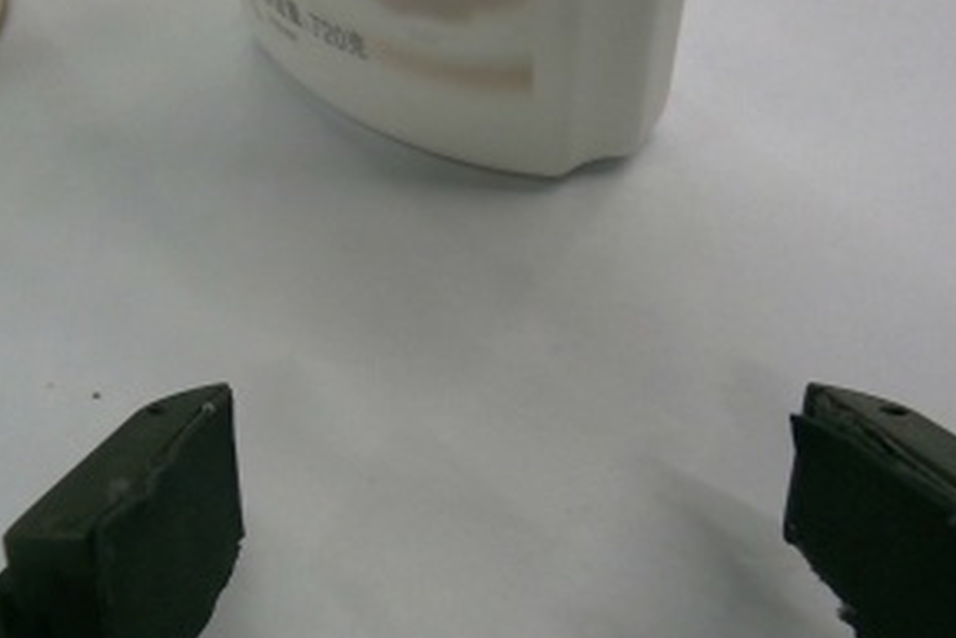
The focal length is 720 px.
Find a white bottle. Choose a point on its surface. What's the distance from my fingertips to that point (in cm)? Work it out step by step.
Where the fingertips would meet: at (507, 423), depth ≈ 11.2 cm
White bottle: at (506, 74), depth ≈ 12.6 cm
Ahead = object depth − fingertip depth = 12.6 − 11.2 = 1.4 cm
Right of the fingertips ≈ 0.1 cm
Down from the fingertips ≈ -6.0 cm
Straight-line distance = √(ahead² + right² + down²) = √(1.4² + 0.1² + (-6.0)²) = 6.2 cm
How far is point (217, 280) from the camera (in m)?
0.141
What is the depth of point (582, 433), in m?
0.124
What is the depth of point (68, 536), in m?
0.060
